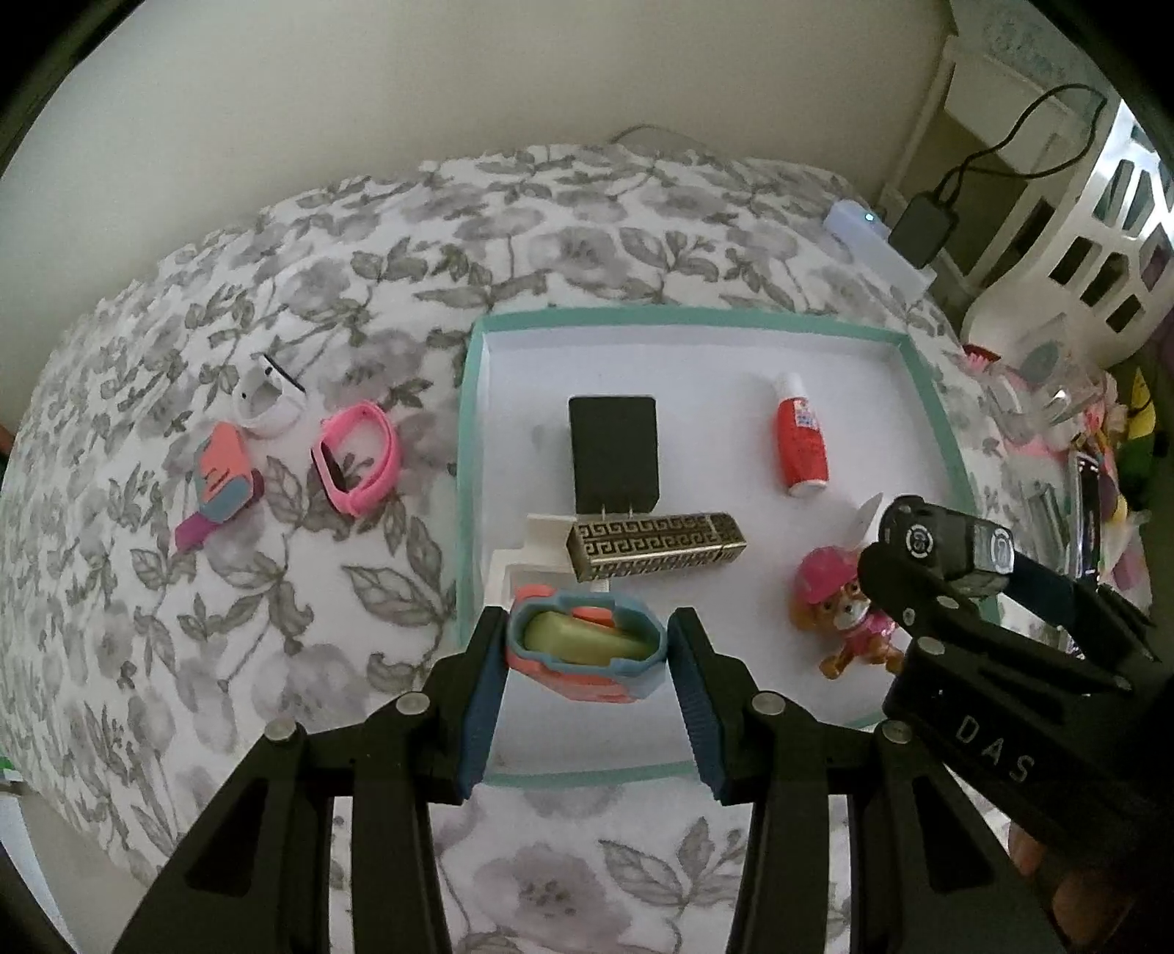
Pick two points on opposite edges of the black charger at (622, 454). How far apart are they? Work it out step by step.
Actual span ≈ 3.8 cm
Edges: (572, 456), (657, 453)
Span in pixels = √((657 - 572)² + (456 - 453)²) = 85 px
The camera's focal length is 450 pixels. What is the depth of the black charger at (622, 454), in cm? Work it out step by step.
Depth = focal length × actual span / span in pixels = 450 × 3.8 / 85 = 20.1 cm
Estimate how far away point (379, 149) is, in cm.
34.2
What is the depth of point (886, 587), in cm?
11.9
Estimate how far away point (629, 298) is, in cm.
27.2
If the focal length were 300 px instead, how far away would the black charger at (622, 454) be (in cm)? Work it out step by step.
Depth = focal length × actual span / span in pixels = 300 × 3.8 / 85 = 13.4 cm
